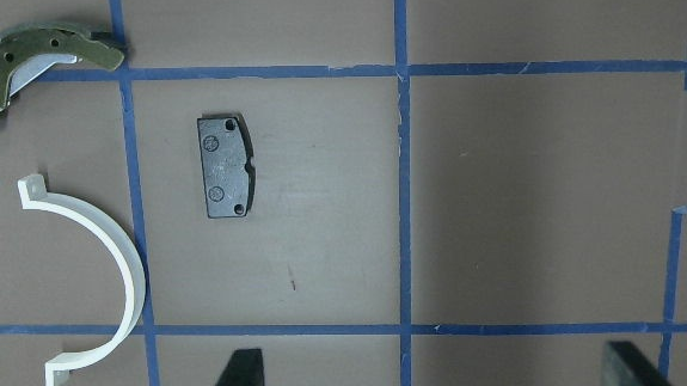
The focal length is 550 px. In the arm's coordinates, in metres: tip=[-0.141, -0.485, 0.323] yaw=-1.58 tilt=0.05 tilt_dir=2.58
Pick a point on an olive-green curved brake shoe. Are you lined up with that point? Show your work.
Olive-green curved brake shoe: at (32, 48)
Spot straight below the gripper: (413, 164)
Gap right in the image ≈ -0.309 m
Gap up in the image ≈ 0.108 m
Image right, in the arm's axes = (cos(yaw), sin(yaw)) = (cos(-1.58), sin(-1.58)) = (-0.009, -1.000)
Image up, in the arm's axes = (-sin(yaw), cos(yaw)) = (1.000, -0.009)
Move = gap right × image right + gap up × image up = -0.309 × (-0.009, -1.000) + 0.108 × (1.000, -0.009) = (0.111, 0.308) m
Goal = tip + move = (-0.141, -0.485) + (0.111, 0.308) = (-0.030, -0.177) m
Length of the move = √(0.111² + 0.308²) = 0.327 m
Lined up (within 0.02 m)? 0.327 ≥ 0.02, so no
